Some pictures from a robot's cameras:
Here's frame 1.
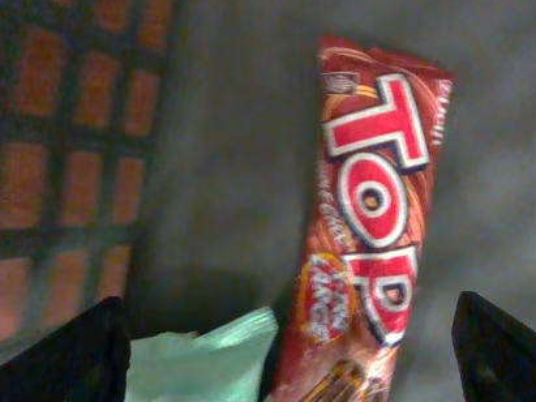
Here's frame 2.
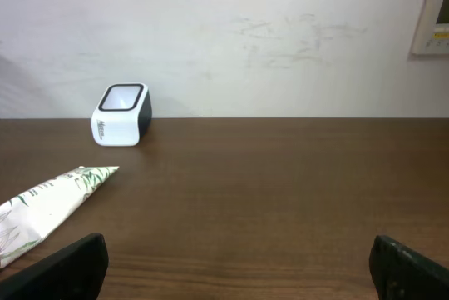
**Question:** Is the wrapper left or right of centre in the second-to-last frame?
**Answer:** Right.

